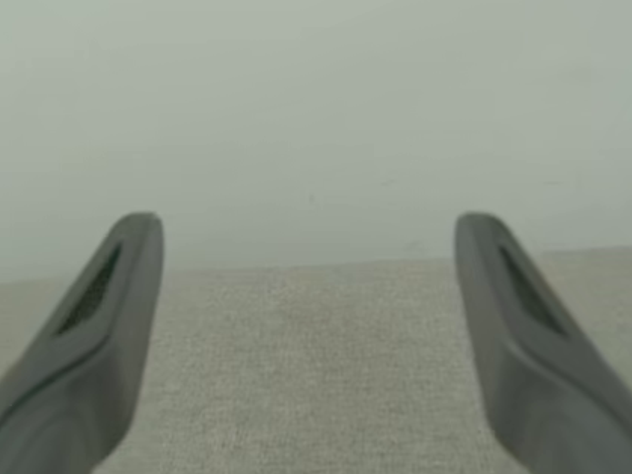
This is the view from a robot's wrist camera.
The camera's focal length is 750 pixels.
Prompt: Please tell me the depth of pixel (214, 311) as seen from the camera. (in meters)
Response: It's roughly 0.443 meters from the lens.

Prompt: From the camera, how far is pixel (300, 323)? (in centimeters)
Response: Depth: 42.0 centimeters.

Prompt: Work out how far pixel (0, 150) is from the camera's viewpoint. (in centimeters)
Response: Around 65.8 centimeters.

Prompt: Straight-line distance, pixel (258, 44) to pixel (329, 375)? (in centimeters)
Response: Estimated: 32.7 centimeters.

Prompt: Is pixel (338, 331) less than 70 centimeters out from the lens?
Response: Yes.

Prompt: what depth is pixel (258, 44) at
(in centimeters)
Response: The camera is 60.1 centimeters from pixel (258, 44).

